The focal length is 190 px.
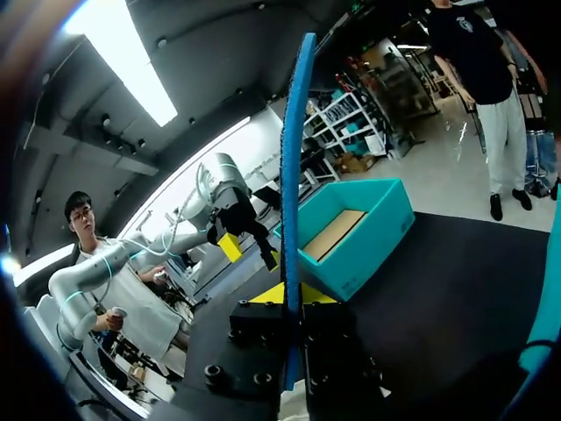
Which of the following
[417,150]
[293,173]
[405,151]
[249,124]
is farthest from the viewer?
[249,124]

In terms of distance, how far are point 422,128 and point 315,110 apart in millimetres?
2557

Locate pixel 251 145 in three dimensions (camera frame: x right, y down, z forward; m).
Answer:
(-1.131, -1.844, 4.475)

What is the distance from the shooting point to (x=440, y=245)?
32.0 centimetres

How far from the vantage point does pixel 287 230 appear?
0.262ft

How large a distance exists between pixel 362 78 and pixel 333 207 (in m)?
2.803

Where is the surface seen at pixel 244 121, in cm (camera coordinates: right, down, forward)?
(-131.5, -250.7, 432.2)

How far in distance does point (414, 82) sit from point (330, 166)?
3496mm

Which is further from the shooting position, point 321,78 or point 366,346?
point 321,78

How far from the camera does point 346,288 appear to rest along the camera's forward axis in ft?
1.239

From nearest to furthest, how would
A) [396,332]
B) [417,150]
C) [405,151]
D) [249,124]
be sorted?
[396,332] < [417,150] < [405,151] < [249,124]

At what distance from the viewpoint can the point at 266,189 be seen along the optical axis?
4.360ft

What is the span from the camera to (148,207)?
3791 mm

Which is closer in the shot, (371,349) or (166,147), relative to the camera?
(371,349)

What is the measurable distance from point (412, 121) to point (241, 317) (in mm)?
5548

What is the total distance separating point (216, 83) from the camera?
119.37 inches

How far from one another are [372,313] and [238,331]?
34.2 cm

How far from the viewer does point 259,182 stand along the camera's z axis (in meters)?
4.205

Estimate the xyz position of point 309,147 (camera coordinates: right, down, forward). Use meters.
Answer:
(0.387, -1.718, 4.428)

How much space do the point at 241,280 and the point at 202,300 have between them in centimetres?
57.5

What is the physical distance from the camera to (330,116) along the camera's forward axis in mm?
3404

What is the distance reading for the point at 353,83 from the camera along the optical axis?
2.367 meters

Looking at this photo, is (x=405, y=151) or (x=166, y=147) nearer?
(x=405, y=151)
